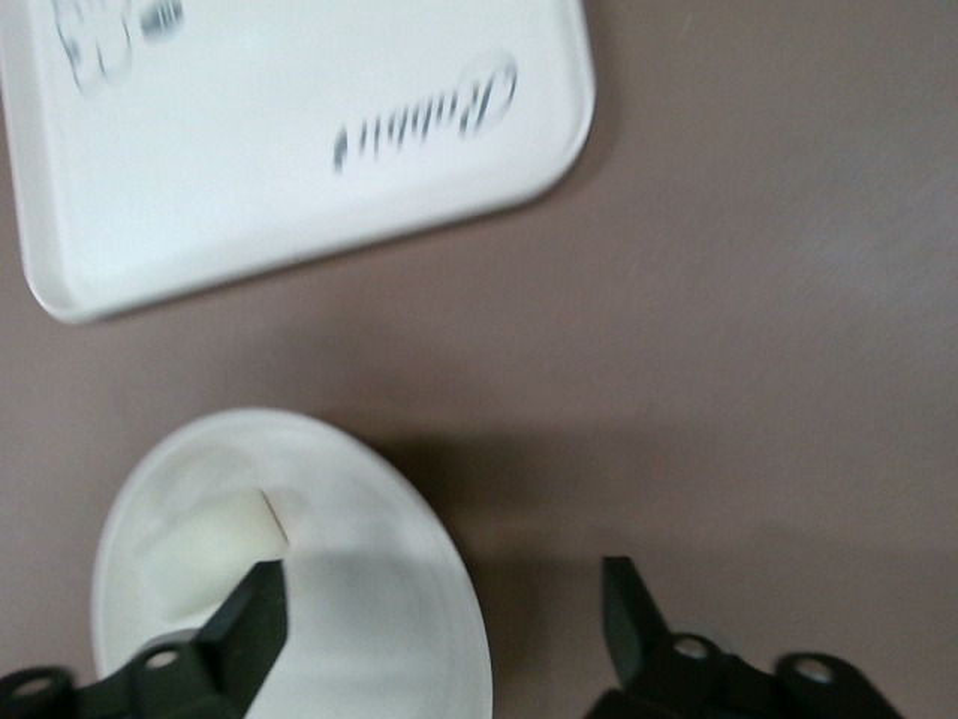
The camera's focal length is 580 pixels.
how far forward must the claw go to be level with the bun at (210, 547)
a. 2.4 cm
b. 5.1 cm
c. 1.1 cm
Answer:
b
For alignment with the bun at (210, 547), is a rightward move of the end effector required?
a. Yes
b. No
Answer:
b
